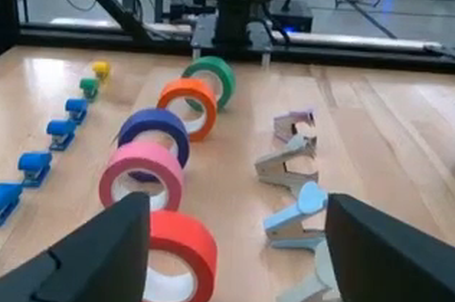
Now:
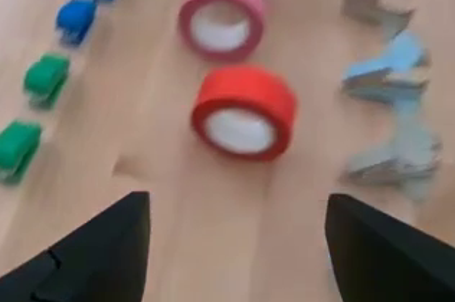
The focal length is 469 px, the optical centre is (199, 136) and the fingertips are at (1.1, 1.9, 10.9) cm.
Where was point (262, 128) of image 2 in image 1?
[186, 278]
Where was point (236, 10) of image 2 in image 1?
[156, 178]
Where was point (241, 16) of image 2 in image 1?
[160, 185]
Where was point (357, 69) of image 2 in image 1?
[276, 219]
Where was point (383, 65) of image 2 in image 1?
[299, 211]
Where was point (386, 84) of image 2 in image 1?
[306, 231]
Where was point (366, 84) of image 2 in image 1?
[288, 234]
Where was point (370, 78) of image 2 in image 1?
[290, 226]
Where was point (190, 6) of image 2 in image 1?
[112, 172]
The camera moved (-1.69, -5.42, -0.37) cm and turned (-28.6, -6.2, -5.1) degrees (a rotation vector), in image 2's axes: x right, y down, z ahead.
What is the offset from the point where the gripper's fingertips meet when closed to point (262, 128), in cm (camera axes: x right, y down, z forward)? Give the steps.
In image 1: (186, 278)
Lens distortion: small
Without the rotation = (186, 278) rotated by (28.6, 6.2, 5.1) degrees = (236, 39)
Disparity in y = 39 − 128 = -89 px
Pixels from centre = 39 − 136 = -97 px
Depth = (focal length × move down − pixels from centre × move ahead) / disparity = (469 × (-5.42) − (-97) × (-0.37)) / (-89) = (-2541.98 − 35.89) / (-89) = -2577.87 / (-89) = 29.0 cm
Right of the camera = (x − centre x) × depth / focal length = (262 − 199) × 29.0 / 469 = 3.9 cm
Down from the camera = (y − centre y) × depth / focal length = (128 − 136) × 29.0 / 469 = -0.5 cm
From the fingertips = (right, down, depth) − fingertips = (3.9, -0.5, 29.0) − (1.1, 1.9, 10.9) = (2.8, -2.4, 18.1) cm
Is that point where the fingertips would close? no
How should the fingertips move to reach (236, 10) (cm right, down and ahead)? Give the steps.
In image 1: (156, 178)
Lens distortion: small
Without the rotation = (156, 178) rotated by (28.6, 6.2, 5.1) degrees = (214, -69)
Disparity in y = -69 − 10 = -79 px
Pixels from centre = -69 − 136 = -205 px
Depth = (focal length × move down − pixels from centre × move ahead) / disparity = (469 × (-5.42) − (-205) × (-0.37)) / (-79) = (-2541.98 − 75.85) / (-79) = -2617.83 / (-79) = 33.1 cm
Right of the camera = (x − centre x) × depth / focal length = (236 − 199) × 33.1 / 469 = 2.6 cm
Down from the camera = (y − centre y) × depth / focal length = (10 − 136) × 33.1 / 469 = -8.9 cm
From the fingertips = (right, down, depth) − fingertips = (2.6, -8.9, 33.1) − (1.1, 1.9, 10.9) = (1.5, -10.8, 22.2) cm
Is that point where the fingertips would close? no
